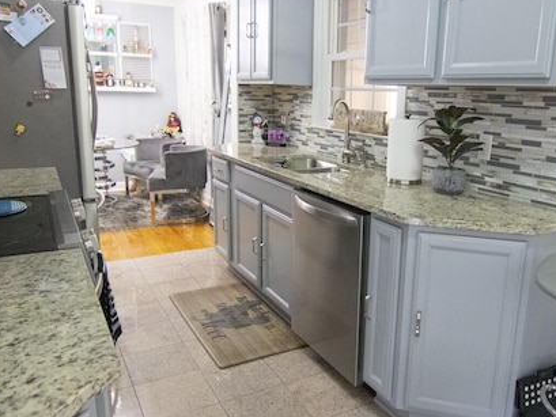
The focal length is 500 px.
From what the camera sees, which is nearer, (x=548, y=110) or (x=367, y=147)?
(x=548, y=110)

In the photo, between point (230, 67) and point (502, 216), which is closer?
point (502, 216)

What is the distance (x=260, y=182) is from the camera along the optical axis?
2997mm

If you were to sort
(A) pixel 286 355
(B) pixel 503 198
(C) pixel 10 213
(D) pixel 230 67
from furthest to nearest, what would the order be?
(D) pixel 230 67 → (A) pixel 286 355 → (B) pixel 503 198 → (C) pixel 10 213

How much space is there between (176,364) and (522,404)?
5.26ft

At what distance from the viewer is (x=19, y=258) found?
4.16 ft

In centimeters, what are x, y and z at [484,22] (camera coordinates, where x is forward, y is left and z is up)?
(177, -76, 69)

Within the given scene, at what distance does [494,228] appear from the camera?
5.46ft

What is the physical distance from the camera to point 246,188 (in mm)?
3216

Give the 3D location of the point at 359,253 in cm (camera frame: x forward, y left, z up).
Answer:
(204, -34, -18)

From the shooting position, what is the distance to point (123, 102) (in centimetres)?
680

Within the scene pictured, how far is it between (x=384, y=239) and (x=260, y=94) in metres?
2.65

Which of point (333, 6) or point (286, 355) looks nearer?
point (286, 355)

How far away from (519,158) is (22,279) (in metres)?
1.85

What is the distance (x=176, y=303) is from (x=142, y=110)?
4277 millimetres

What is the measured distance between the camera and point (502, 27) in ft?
5.61

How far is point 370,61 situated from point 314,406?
1.61 m

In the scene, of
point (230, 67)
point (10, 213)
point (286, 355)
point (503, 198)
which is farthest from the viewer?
point (230, 67)

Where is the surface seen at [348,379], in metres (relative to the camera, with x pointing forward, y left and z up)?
(2.21, -0.32, -0.76)

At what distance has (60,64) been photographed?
2.73 metres

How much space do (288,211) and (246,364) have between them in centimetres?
80

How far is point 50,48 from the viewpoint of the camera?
270cm

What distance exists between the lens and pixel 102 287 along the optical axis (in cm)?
192
